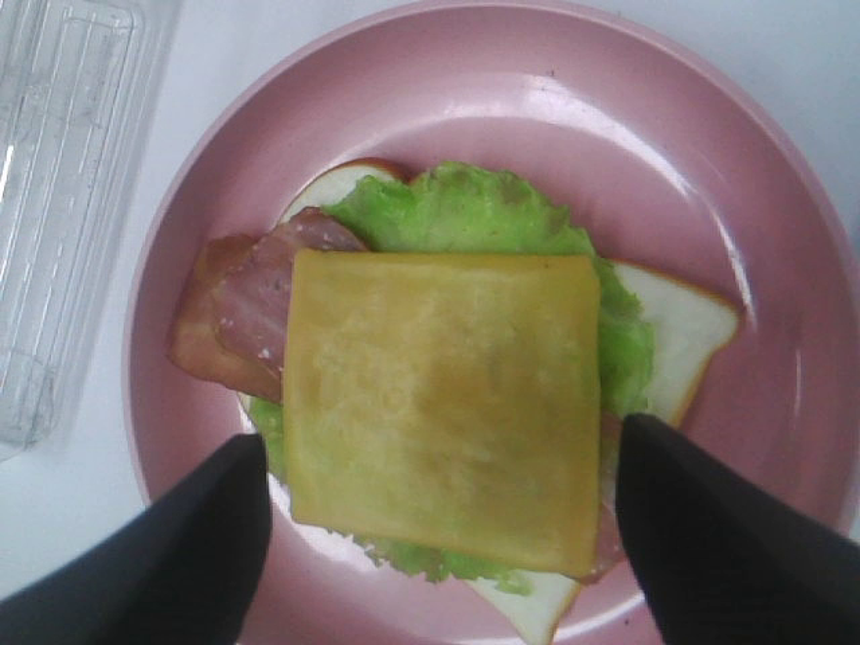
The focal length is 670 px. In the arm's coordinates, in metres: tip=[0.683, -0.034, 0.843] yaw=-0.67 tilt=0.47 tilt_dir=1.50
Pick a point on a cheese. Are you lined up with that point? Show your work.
Cheese: pixel (444, 386)
Going straight down, the gripper lands at: (476, 430)
Error right in the image ≈ -0.009 m
Error up in the image ≈ 0.011 m
Image right, in the arm's axes = (cos(yaw), sin(yaw)) = (cos(-0.67), sin(-0.67)) = (0.784, -0.621)
Image up, in the arm's axes = (-sin(yaw), cos(yaw)) = (0.621, 0.784)
Move = error right · image right + error up · image up = -0.009 · (0.784, -0.621) + 0.011 · (0.621, 0.784) = (0.000, 0.014) m
Goal = tip + move = (0.683, -0.034) + (0.000, 0.014) = (0.683, -0.020) m
Length of the move = √(0.000² + 0.014²) = 0.014 m
Lined up (within 0.02 m)? 0.014 < 0.02, so yes
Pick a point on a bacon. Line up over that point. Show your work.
Bacon: pixel (229, 335)
Going straight down, the gripper lands at: (476, 430)
Error right in the image ≈ -0.077 m
Error up in the image ≈ 0.022 m
Image right, in the arm's axes = (cos(yaw), sin(yaw)) = (cos(-0.67), sin(-0.67)) = (0.784, -0.621)
Image up, in the arm's axes = (-sin(yaw), cos(yaw)) = (0.621, 0.784)
Move = error right · image right + error up · image up = -0.077 · (0.784, -0.621) + 0.022 · (0.621, 0.784) = (-0.047, 0.065) m
Goal = tip + move = (0.683, -0.034) + (-0.047, 0.065) = (0.636, 0.031) m
Length of the move = √((-0.047)² + 0.065²) = 0.080 m
Lined up already (within 0.02 m)? 0.080 ≥ 0.02, so no
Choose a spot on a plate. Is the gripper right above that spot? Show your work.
Plate: pixel (562, 94)
Going straight down, the gripper lands at: (476, 430)
Error right in the image ≈ 0.018 m
Error up in the image ≈ 0.092 m
Image right, in the arm's axes = (cos(yaw), sin(yaw)) = (cos(-0.67), sin(-0.67)) = (0.784, -0.621)
Image up, in the arm's axes = (-sin(yaw), cos(yaw)) = (0.621, 0.784)
Move = error right · image right + error up · image up = 0.018 · (0.784, -0.621) + 0.092 · (0.621, 0.784) = (0.071, 0.061) m
Goal = tip + move = (0.683, -0.034) + (0.071, 0.061) = (0.754, 0.027) m
Length of the move = √(0.071² + 0.061²) = 0.094 m
Lined up (within 0.02 m)? 0.094 ≥ 0.02, so no
